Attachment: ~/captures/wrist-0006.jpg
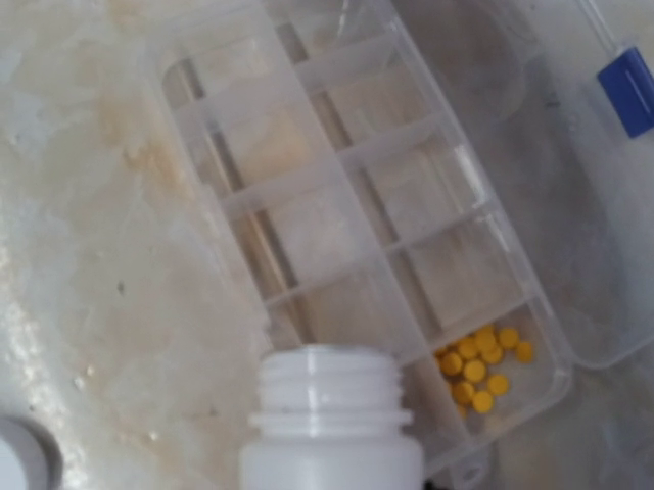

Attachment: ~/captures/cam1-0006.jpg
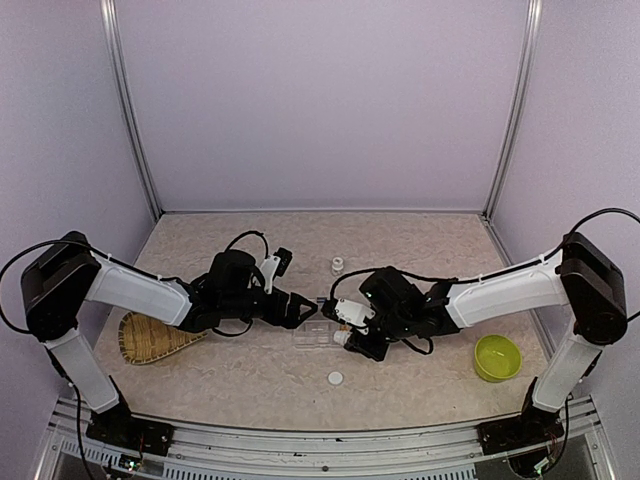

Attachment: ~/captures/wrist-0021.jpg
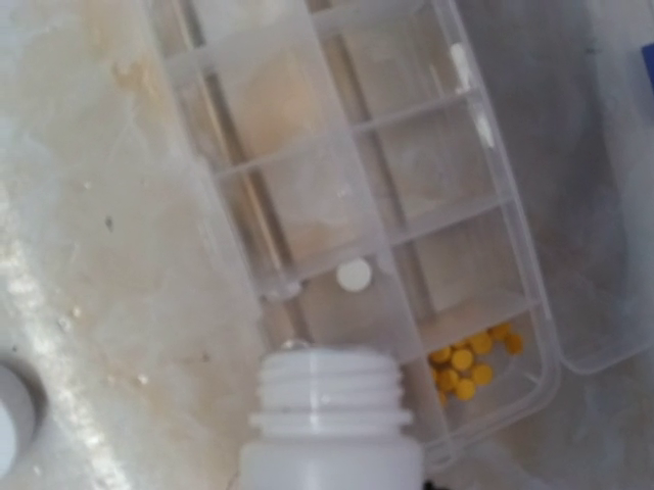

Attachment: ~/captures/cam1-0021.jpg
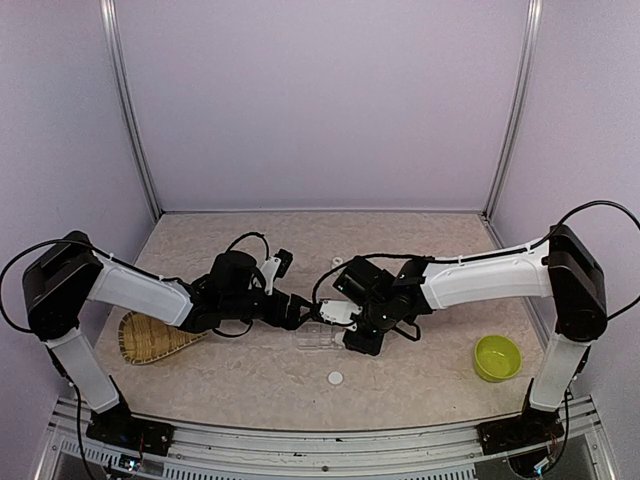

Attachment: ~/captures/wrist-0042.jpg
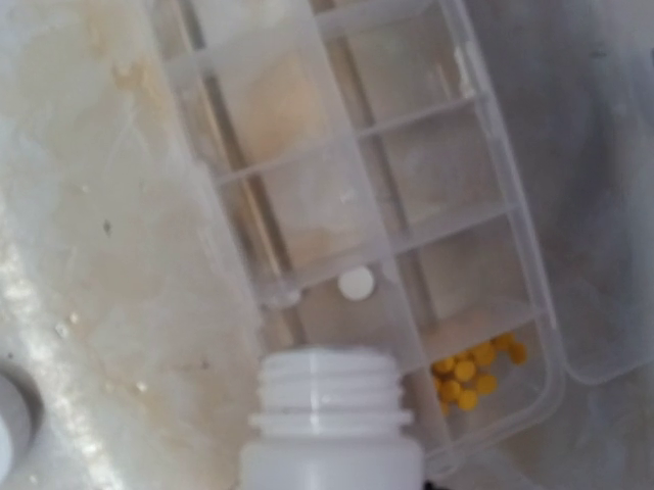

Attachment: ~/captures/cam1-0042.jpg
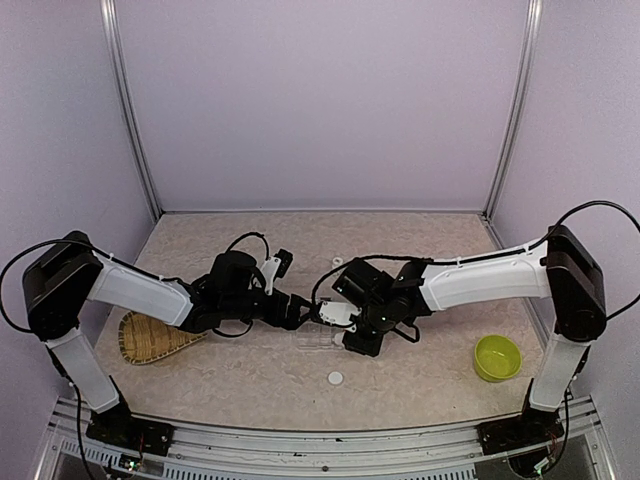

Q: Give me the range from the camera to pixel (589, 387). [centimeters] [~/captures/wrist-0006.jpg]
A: 13.8 cm
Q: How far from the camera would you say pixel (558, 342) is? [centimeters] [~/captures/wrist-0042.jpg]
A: 13.8 cm
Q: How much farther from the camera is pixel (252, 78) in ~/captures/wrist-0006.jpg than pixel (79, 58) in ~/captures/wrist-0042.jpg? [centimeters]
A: 3.3 cm
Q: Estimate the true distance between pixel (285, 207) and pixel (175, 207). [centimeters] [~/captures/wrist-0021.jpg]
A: 2.6 cm
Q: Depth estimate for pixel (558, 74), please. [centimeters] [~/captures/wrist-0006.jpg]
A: 15.5 cm
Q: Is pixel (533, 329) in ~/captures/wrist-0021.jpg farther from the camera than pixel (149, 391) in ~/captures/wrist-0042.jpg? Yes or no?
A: yes
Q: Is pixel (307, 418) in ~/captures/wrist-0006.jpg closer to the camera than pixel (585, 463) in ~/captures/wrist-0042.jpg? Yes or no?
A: yes
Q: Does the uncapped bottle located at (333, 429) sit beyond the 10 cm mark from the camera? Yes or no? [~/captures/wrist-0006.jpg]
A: no
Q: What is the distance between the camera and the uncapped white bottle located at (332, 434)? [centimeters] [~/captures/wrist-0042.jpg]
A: 8.3 cm
